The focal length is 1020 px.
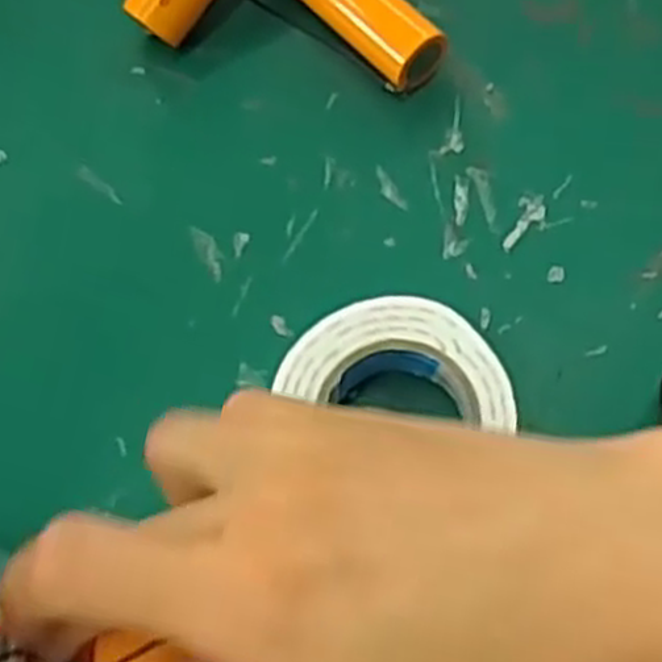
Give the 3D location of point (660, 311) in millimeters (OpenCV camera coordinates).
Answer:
(96, -6, 296)

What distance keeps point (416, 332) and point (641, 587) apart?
0.109 metres

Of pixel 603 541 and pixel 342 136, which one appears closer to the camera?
pixel 603 541

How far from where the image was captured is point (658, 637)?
0.182m

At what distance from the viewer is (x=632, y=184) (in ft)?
1.022

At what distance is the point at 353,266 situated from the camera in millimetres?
307

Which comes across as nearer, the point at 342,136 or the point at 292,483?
the point at 292,483

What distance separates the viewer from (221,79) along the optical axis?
33.7 cm

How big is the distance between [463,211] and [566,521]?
0.466 ft

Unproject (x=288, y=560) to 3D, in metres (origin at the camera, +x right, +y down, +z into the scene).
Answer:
(-0.008, 0.042, 0.191)

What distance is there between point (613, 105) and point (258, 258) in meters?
0.124

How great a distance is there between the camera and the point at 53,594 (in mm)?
192

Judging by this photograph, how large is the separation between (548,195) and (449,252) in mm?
36

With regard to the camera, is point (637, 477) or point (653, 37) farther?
point (653, 37)

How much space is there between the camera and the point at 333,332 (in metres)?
0.278

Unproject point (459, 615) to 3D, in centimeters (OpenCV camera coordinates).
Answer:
(2.3, 5.0, 18.3)

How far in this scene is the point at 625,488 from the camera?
0.195m

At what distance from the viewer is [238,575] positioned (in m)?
0.191

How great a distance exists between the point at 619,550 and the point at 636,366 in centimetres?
11.3

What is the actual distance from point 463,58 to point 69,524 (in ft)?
0.674

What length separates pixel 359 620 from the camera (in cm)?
18.4
